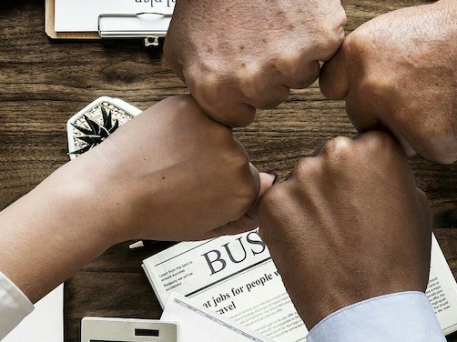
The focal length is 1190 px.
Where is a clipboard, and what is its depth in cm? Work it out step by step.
Location: (109, 25)
Endpoints: (44, 17), (167, 30)
Size in the image = √((167 − 44)² + (30 − 17)²) = 124 px
Physical size ≈ 11.8 cm
Depth = focal length × physical size / size in the image = 1190 × 11.8 / 124 = 113.2 cm
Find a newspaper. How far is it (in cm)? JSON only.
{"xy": [270, 306], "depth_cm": 114.3}
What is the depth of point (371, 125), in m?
1.042
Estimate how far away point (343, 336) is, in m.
0.952
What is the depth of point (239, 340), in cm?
112.2
